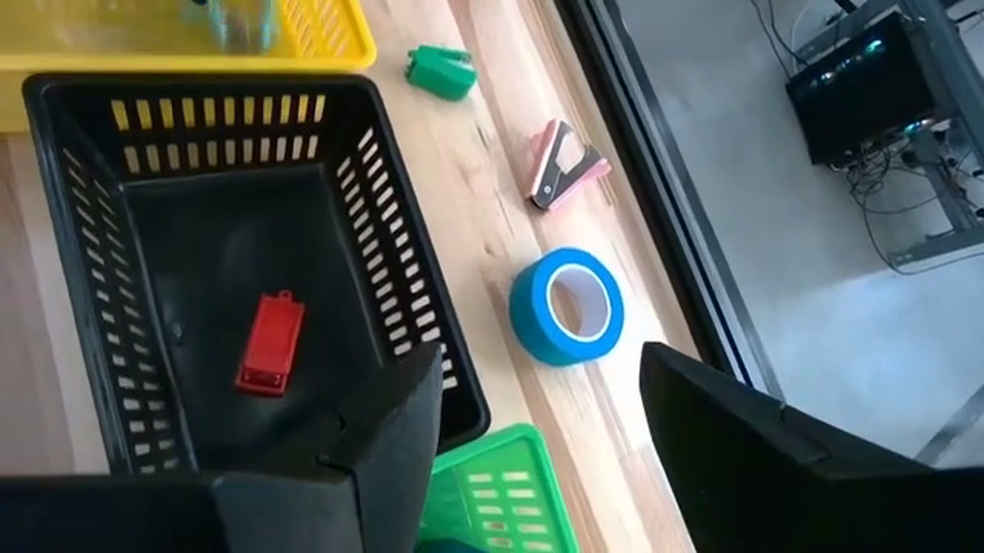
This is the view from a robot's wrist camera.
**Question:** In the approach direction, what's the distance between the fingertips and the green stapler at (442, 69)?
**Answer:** 8.1in

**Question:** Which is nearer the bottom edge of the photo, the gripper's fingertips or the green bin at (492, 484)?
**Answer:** the green bin at (492, 484)

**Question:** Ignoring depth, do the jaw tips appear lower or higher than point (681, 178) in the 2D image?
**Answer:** lower

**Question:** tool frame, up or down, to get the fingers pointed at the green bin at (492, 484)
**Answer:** down

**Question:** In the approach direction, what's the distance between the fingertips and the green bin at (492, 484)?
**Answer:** 2.8in

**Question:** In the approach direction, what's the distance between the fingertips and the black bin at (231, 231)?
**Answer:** 4.3in

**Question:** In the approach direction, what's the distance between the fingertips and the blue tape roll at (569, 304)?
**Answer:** 6.8in

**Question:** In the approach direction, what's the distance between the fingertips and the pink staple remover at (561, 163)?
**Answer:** 8.4in

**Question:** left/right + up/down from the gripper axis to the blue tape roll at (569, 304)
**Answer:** right: 1.2in and down: 2.4in

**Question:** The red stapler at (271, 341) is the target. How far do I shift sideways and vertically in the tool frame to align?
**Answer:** left: 3.8in and down: 1.3in

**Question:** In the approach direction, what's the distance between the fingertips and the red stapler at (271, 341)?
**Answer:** 2.8in

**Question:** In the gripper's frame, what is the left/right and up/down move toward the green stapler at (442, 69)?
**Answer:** left: 1.7in and up: 2.7in

